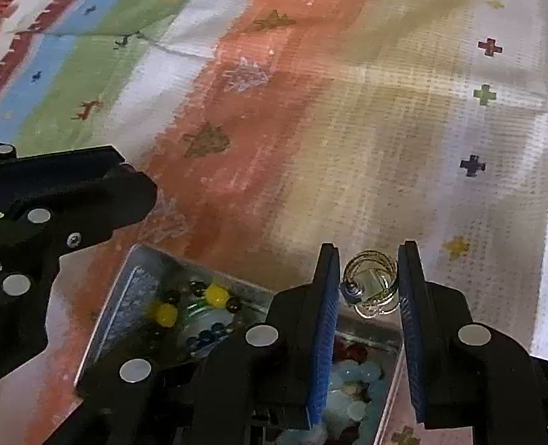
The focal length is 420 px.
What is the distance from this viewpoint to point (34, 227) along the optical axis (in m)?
0.096

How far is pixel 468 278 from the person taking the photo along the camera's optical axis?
0.701 ft

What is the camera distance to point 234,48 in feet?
1.106

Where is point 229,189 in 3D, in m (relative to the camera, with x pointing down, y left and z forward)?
(-0.021, 0.031, 0.282)

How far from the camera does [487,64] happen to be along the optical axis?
263mm

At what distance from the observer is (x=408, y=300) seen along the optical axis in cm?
9.5

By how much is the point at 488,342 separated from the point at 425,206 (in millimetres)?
178

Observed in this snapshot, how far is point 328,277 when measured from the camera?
0.105 m

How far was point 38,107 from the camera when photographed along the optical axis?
374 millimetres

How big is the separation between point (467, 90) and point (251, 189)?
16.7 centimetres

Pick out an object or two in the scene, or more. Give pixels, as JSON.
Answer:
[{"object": "small gold coiled ring", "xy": [368, 272]}]

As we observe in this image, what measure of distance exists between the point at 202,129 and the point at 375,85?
0.441ft

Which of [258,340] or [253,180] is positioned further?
[253,180]

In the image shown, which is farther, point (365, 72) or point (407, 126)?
point (365, 72)

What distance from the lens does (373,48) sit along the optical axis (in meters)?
0.297

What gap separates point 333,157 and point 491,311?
14.0 centimetres

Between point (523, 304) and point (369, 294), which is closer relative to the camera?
point (369, 294)

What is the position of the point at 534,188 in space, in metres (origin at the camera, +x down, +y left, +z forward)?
(-0.017, -0.160, 0.220)
